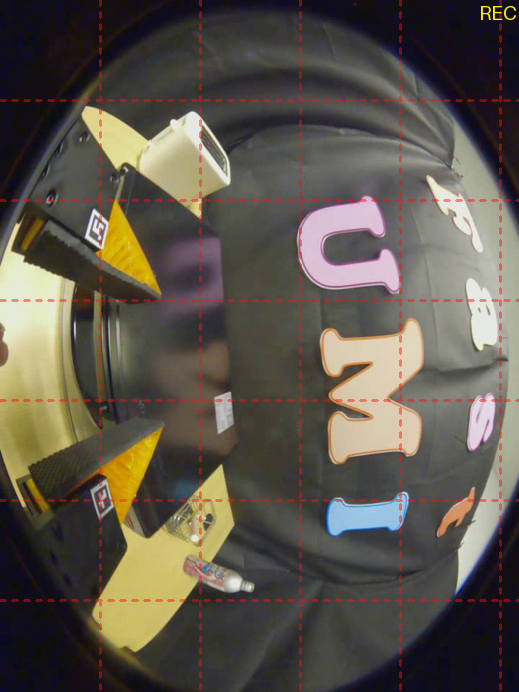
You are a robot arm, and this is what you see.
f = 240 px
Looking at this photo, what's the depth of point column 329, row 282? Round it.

55 cm

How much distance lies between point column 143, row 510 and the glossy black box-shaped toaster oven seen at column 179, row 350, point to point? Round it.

17 cm

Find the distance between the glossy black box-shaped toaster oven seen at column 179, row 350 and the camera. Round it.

24 cm

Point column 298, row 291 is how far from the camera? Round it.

58 cm

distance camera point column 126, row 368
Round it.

16 cm

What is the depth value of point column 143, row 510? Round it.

14 cm

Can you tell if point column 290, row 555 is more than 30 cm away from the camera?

yes

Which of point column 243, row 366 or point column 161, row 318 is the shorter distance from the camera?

point column 161, row 318

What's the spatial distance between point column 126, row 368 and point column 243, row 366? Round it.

49 cm

